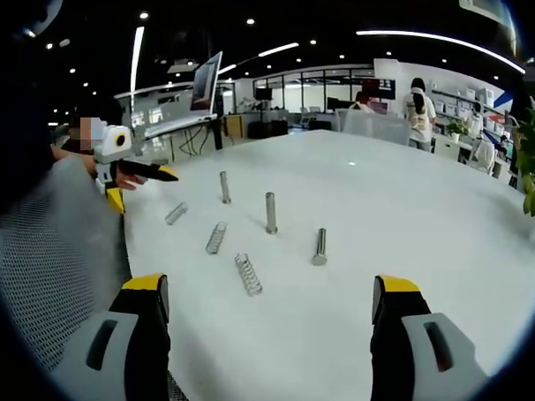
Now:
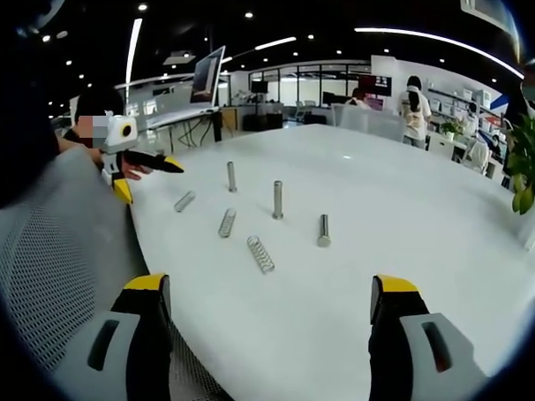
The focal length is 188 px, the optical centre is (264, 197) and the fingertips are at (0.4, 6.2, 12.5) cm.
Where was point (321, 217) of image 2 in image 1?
[319, 231]
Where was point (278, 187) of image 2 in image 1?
[270, 199]
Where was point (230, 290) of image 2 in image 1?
[217, 309]
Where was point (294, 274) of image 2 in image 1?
[285, 294]
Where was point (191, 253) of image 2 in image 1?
[179, 267]
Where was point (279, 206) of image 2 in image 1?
[272, 219]
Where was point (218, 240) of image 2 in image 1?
[206, 257]
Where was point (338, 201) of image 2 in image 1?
[339, 210]
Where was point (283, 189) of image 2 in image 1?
[280, 200]
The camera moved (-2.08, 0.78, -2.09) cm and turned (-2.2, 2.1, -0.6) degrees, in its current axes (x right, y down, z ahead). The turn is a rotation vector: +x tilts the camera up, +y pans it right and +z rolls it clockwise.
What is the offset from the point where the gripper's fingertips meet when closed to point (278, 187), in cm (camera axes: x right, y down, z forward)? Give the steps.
Same point in image 1: (270, 199)
Lens distortion: small
Corrected for the turn = (270, 199) rotated by (2.2, -2.1, 0.6) degrees = (263, 192)
Shift in x = 263 - 278 = -15 px
Pixels from centre = 263 - 264 = -1 px
Depth = (focal length × move right - pixels from centre × move ahead) / shift = (188 × (-2.08) - (-1) × (-2.09)) / (-15) = (-391.04 - 2.09) / (-15) = -393.13 / (-15) = 26.2 cm
Right of the camera = (x - centre x) × depth / focal length = (278 - 264) × 26.2 / 188 = 2.0 cm
Down from the camera = (y - centre y) × depth / focal length = (187 - 197) × 26.2 / 188 = -1.4 cm
From the fingertips = (right, down, depth) - fingertips = (2.0, -1.4, 26.2) - (0.4, 6.2, 12.5) = (1.6, -7.6, 13.7) cm
Would closing now pinch that exact spot? no
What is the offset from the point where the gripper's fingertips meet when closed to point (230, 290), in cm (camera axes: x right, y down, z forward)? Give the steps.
Same point in image 1: (217, 309)
Lens distortion: too large to triangulate
Estimated depth ≈ 17.6 cm
Right of the camera ≈ -3.5 cm
Down from the camera ≈ 9.6 cm
From the fingertips = (right, down, depth) - fingertips = (-3.5, 9.6, 17.6) - (0.4, 6.2, 12.5) = (-3.9, 3.4, 5.1) cm
Would closing now pinch that exact spot? no
